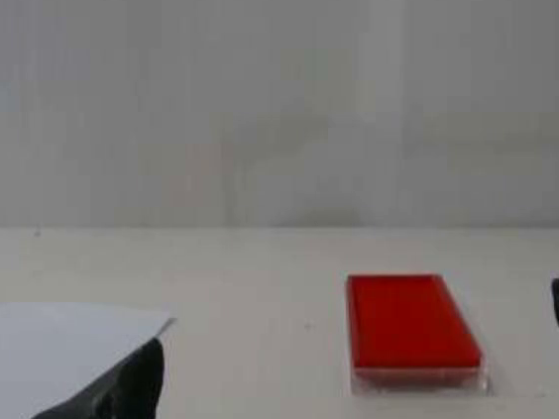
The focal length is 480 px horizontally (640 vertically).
* **lens-to-pixel x=379, y=179 distance:** 61.7 centimetres
* **pixel x=530, y=252 distance to camera:** 53.0 centimetres
* **pixel x=95, y=317 depth (from camera):** 42.0 centimetres
* **measured depth of pixel x=260, y=31:** 60.2 centimetres
* **distance from pixel x=379, y=179 to pixel x=260, y=31:** 20.3 centimetres
